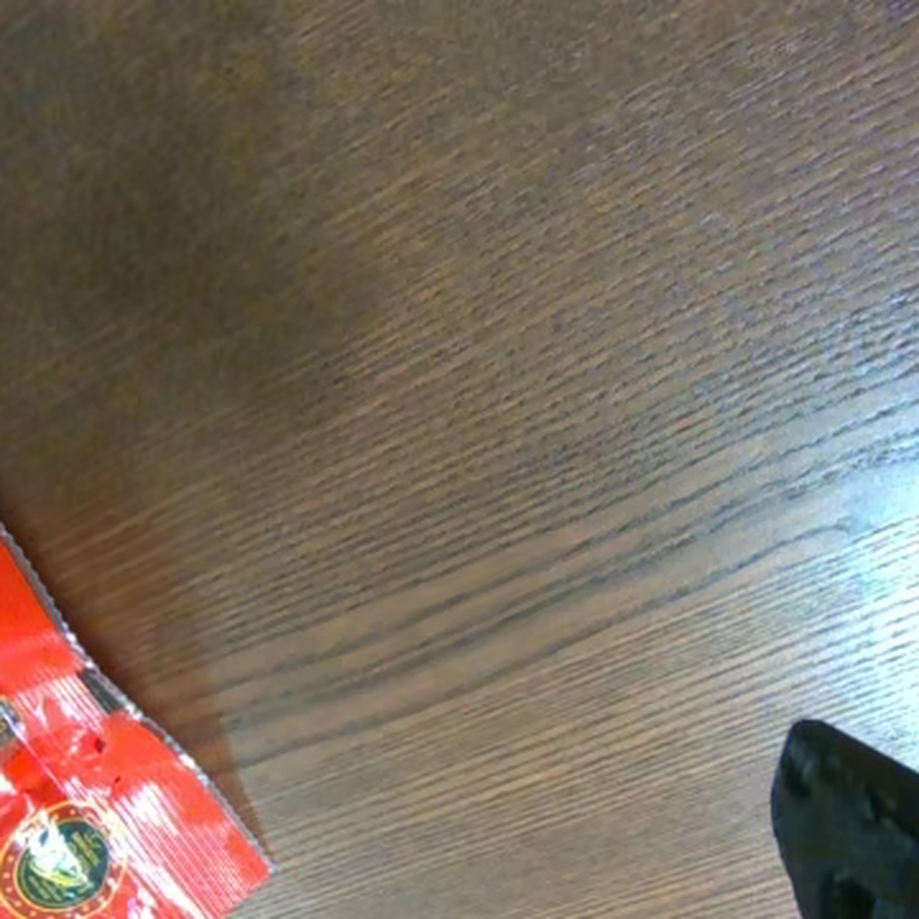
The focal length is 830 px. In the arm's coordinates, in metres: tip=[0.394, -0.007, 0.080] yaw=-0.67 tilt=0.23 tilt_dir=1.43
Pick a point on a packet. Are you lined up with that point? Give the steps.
Packet: at (113, 833)
Where the gripper would land: (425, 527)
Error right in the image ≈ -0.070 m
Error up in the image ≈ -0.072 m
Image right, in the arm's axes = (cos(yaw), sin(yaw)) = (cos(-0.67), sin(-0.67)) = (0.784, -0.621)
Image up, in the arm's axes = (-sin(yaw), cos(yaw)) = (0.621, 0.784)
Move = error right × image right + error up × image up = -0.070 × (0.784, -0.621) + (-0.072) × (0.621, 0.784) = (-0.100, -0.013) m
Target = tip + move = (0.394, -0.007) + (-0.100, -0.013) = (0.294, -0.020) m
Distance to move = √((-0.100)² + (-0.013)²) = 0.101 m
Lined up (within 0.02 m)? 0.101 ≥ 0.02, so no
